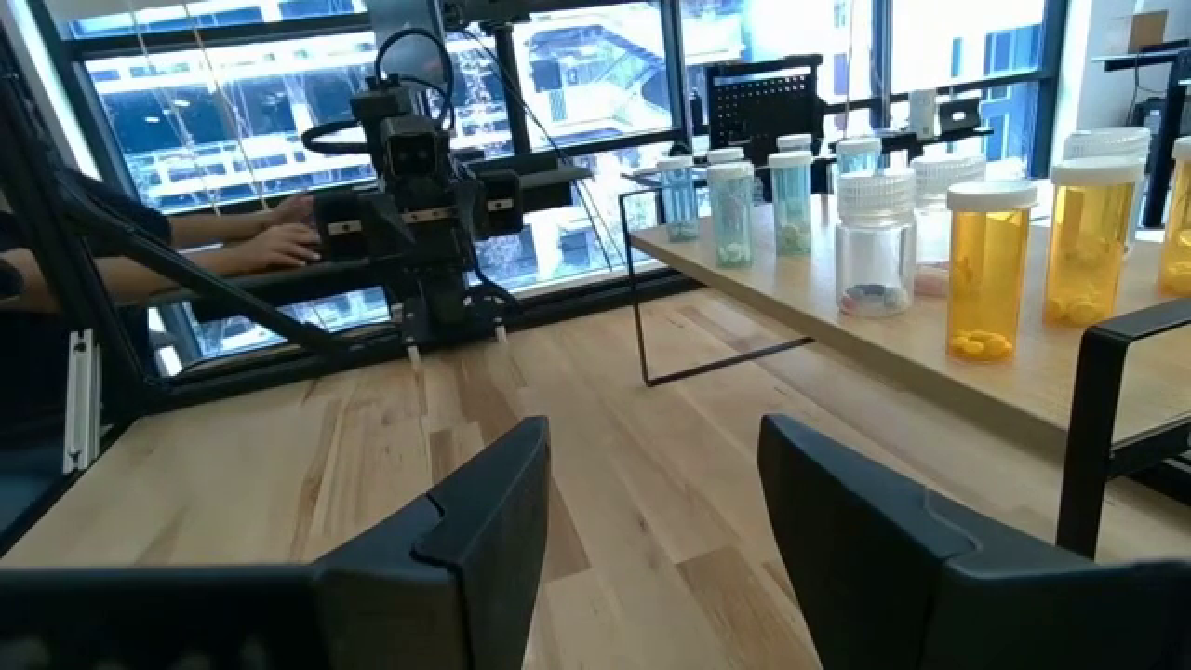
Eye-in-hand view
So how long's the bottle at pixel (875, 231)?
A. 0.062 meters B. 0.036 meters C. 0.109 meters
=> A
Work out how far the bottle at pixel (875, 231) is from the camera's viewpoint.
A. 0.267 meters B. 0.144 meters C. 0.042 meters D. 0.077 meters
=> A
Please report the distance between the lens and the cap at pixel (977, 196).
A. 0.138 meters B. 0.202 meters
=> B
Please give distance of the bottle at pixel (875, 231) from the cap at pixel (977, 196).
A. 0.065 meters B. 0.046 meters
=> A
